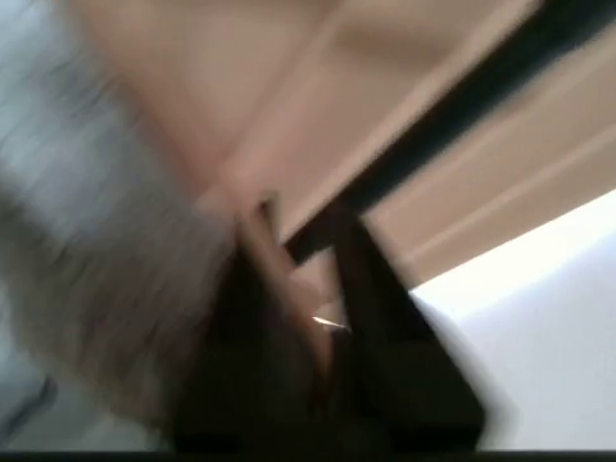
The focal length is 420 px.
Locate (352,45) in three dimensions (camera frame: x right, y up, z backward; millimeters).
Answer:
(45, 193, -439)

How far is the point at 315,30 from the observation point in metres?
0.401

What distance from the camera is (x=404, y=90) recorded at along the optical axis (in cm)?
53.6

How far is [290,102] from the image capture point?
483 mm

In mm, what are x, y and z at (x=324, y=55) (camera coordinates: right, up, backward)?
(16, 182, -436)

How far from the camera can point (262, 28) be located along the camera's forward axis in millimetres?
379

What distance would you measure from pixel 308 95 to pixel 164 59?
16.8 cm

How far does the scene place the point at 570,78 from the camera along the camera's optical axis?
59.7 cm

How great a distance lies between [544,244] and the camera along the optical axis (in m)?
0.957

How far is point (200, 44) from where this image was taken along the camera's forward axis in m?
0.374

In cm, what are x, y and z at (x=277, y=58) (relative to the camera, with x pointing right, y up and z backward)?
(-3.1, 17.2, -41.6)

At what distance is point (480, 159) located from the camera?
745 mm

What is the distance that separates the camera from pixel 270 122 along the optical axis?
0.505m
